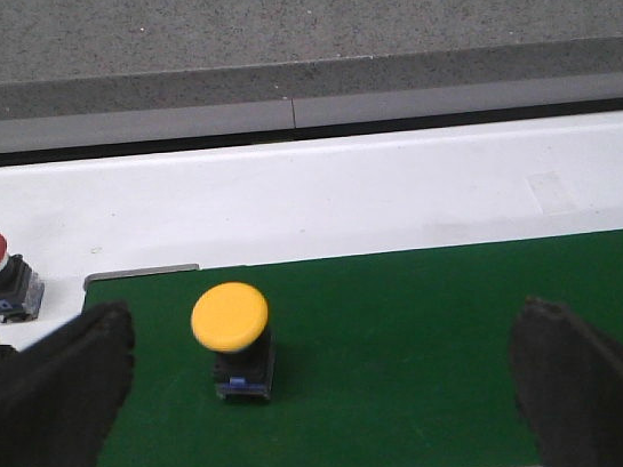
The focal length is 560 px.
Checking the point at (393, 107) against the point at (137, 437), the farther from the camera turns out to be the point at (393, 107).
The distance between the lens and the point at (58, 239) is 504 millimetres.
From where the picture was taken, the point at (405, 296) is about 368 millimetres away.
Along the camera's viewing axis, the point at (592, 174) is 517 millimetres out.
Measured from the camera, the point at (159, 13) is 547 millimetres away.
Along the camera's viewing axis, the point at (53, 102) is 510 millimetres out.
